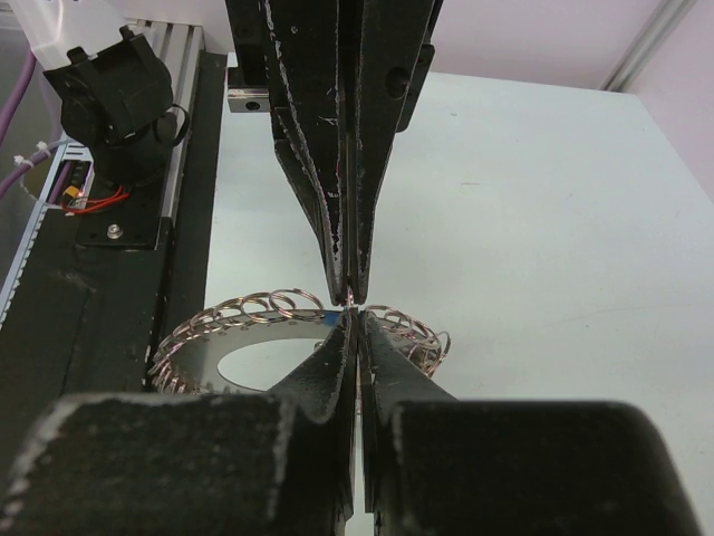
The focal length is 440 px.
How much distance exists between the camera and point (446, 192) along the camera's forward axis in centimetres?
55.9

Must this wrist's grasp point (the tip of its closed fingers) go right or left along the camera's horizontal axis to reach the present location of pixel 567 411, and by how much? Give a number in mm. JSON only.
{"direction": "right", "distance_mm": 17}

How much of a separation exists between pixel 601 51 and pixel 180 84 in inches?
28.00

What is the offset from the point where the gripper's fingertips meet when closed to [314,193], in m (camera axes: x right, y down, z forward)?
(-0.019, -0.049, 0.035)

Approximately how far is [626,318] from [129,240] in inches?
21.43

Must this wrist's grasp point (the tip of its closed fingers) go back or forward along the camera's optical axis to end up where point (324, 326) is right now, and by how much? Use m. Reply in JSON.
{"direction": "forward", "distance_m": 0.041}

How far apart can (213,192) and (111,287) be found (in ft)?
0.499

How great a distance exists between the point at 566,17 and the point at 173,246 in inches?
27.87

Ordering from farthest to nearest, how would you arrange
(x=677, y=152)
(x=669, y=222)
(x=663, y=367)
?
(x=677, y=152) > (x=669, y=222) > (x=663, y=367)

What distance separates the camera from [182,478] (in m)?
0.031

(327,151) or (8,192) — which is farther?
(8,192)

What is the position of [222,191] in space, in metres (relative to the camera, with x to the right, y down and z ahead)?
(-0.157, -0.089, 0.492)

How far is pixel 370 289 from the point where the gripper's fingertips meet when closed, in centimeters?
30.5

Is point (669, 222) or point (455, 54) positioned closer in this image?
point (669, 222)

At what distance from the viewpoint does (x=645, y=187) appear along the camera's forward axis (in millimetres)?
645

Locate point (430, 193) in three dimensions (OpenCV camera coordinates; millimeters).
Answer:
(86, -97, 552)

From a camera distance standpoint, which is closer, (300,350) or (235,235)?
(300,350)

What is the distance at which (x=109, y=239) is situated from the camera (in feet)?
1.377

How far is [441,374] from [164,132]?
0.376 m

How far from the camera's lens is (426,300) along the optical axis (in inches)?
18.12

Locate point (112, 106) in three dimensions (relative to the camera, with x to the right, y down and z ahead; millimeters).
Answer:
(-208, -136, 359)

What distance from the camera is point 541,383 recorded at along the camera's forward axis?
43.3cm

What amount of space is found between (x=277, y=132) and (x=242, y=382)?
251 millimetres

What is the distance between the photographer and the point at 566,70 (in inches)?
31.28

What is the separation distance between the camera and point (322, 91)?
5.22 inches

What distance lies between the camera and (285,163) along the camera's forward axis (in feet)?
0.648

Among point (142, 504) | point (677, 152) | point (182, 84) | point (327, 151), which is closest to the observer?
point (142, 504)
